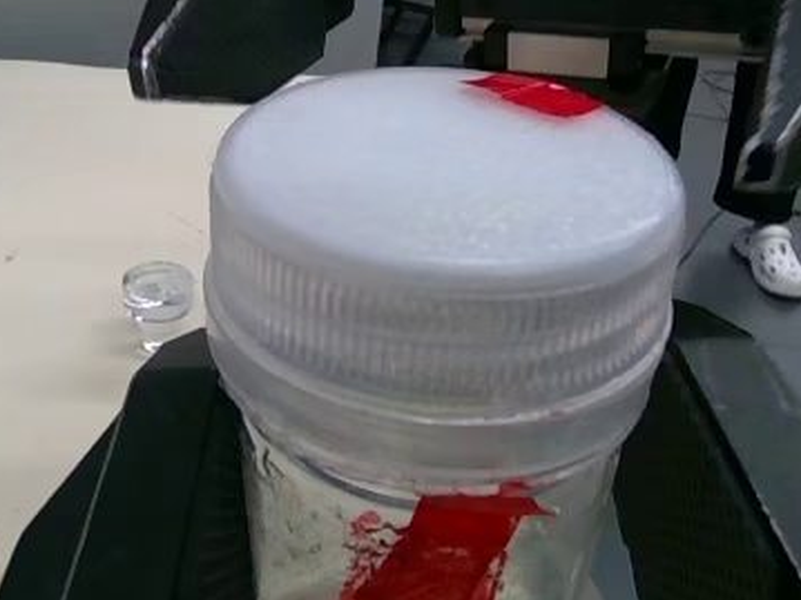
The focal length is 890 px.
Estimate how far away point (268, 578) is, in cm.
7.6
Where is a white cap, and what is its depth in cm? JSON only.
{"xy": [442, 259], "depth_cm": 5.6}
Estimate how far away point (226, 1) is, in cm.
12.0
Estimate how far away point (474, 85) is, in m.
0.077
